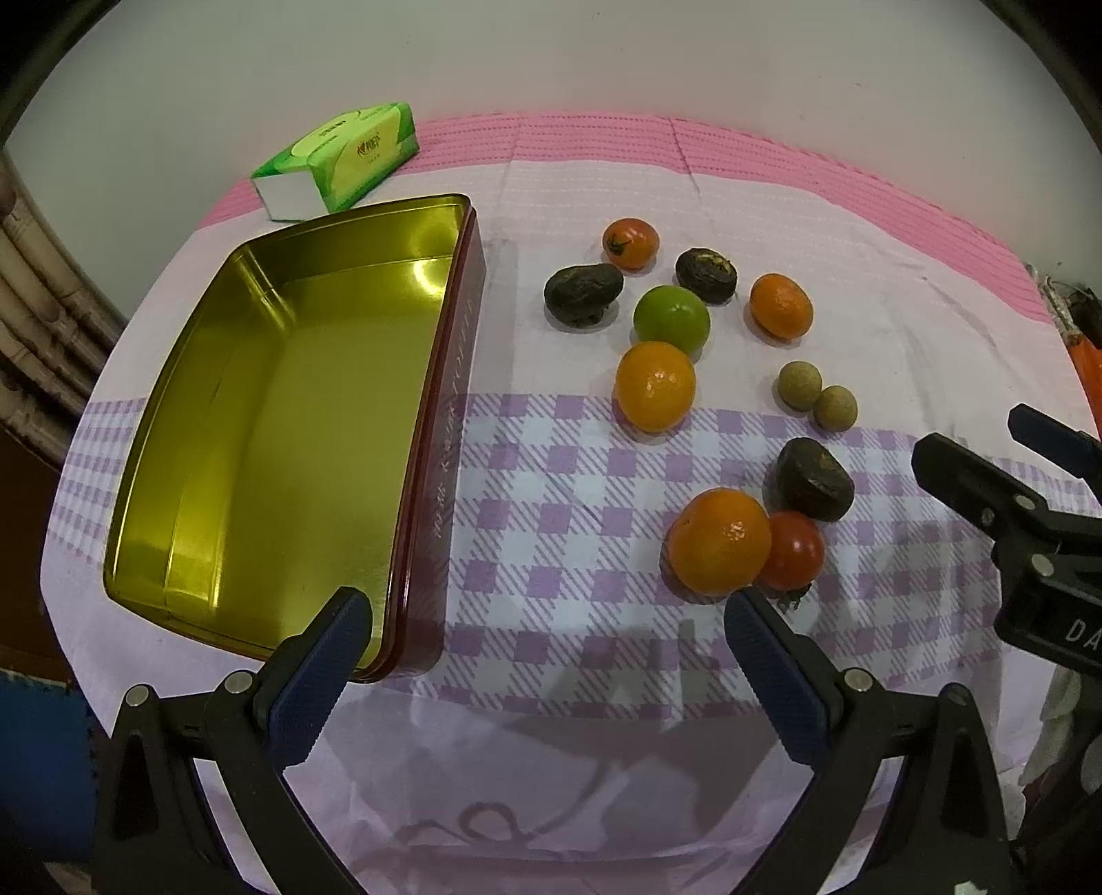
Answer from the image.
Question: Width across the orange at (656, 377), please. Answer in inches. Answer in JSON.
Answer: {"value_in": 1.3}

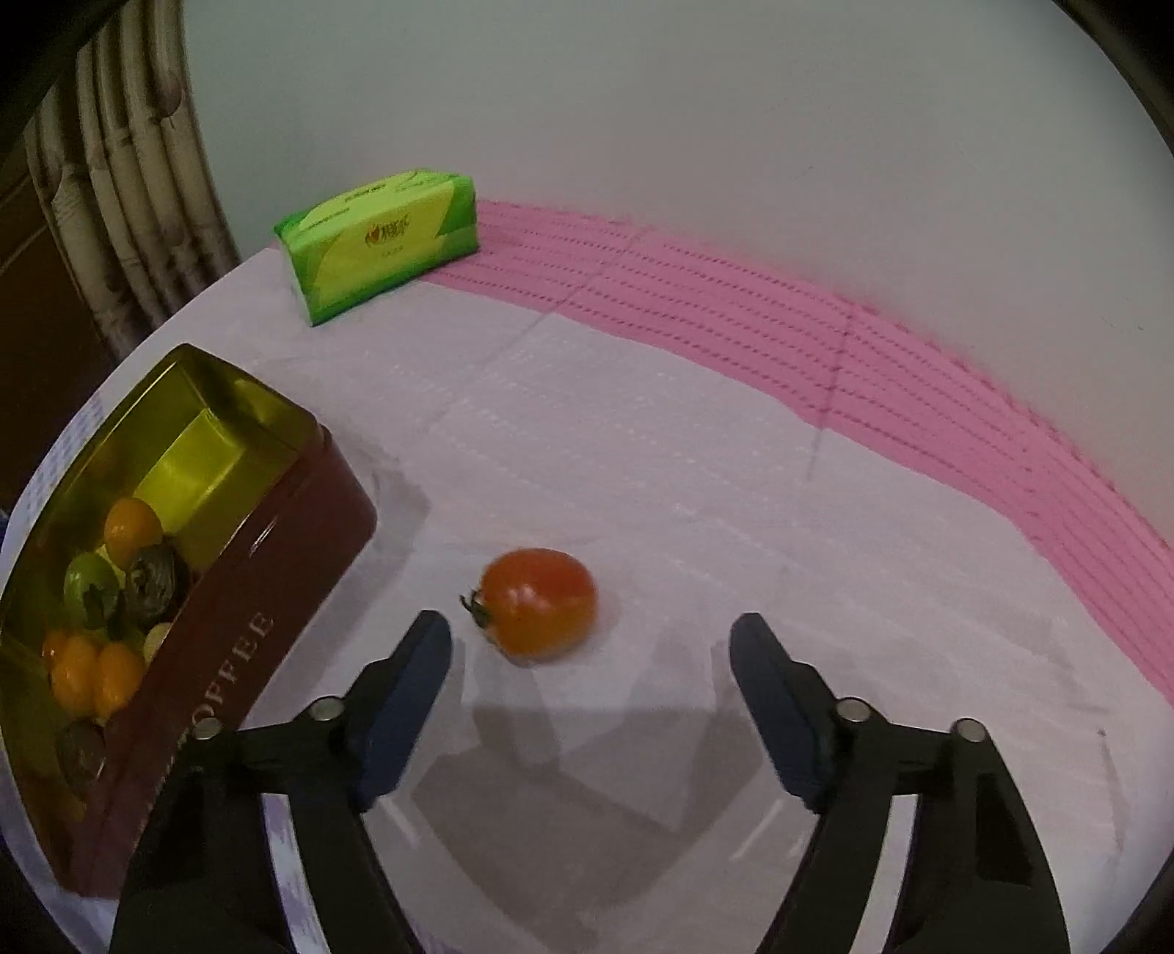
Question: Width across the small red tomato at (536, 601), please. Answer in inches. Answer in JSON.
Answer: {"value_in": 1.3}

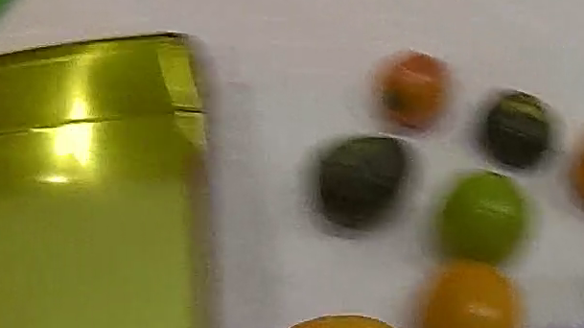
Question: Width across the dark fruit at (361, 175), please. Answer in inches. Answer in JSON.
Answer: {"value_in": 1.2}

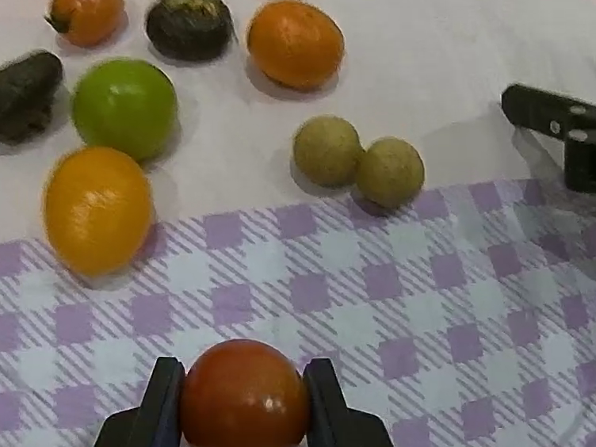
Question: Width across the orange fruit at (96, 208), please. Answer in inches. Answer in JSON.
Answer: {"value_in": 1.3}

